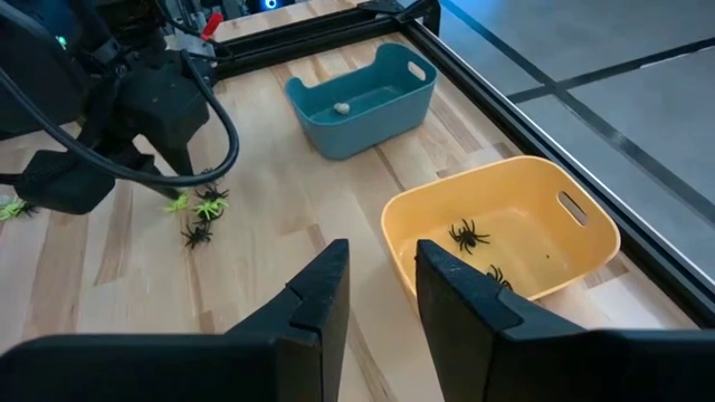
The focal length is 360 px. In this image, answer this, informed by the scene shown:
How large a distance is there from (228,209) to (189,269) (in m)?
0.07

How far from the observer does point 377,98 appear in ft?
1.49

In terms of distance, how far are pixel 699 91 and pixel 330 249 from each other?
230.4 cm

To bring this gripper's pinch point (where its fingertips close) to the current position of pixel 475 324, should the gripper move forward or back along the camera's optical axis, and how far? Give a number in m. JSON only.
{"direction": "back", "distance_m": 0.042}

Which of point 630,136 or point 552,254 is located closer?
point 552,254

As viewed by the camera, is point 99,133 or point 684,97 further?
point 684,97

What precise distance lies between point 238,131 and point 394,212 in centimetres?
25.1

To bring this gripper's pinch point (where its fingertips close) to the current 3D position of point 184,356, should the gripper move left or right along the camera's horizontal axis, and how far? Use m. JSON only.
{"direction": "left", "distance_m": 0.026}

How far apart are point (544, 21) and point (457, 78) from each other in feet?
7.19

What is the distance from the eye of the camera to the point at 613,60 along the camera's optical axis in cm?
187.2

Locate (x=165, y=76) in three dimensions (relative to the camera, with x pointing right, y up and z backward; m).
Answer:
(-0.146, 0.093, -0.277)

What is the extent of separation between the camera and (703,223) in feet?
4.05

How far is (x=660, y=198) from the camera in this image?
4.310 feet

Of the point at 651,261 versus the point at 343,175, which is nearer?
the point at 651,261

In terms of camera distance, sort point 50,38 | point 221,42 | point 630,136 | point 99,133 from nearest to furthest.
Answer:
point 50,38 < point 99,133 < point 221,42 < point 630,136

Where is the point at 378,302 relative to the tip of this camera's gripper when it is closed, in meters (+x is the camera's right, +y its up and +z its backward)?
(0.008, -0.066, -0.183)

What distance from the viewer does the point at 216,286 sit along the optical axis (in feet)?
1.03

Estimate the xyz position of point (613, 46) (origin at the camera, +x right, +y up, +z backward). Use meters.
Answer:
(1.407, 0.819, -1.953)

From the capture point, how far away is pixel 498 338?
0.195 feet

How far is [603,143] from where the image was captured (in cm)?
150.8

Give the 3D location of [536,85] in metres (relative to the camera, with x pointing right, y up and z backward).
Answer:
(0.900, 0.553, -1.789)

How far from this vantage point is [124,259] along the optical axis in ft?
1.10

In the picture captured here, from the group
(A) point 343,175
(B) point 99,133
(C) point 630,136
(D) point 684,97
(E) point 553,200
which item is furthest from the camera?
(D) point 684,97

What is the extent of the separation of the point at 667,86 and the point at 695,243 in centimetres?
93.2

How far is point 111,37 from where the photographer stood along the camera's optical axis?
0.26 m

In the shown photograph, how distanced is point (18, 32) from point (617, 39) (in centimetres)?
256.4

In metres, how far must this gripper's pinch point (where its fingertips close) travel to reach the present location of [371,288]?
0.20
